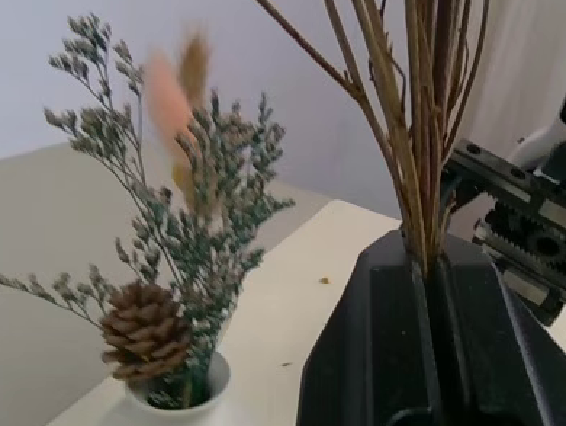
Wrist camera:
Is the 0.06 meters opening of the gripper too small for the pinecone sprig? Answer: No.
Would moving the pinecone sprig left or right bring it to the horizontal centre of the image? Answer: right
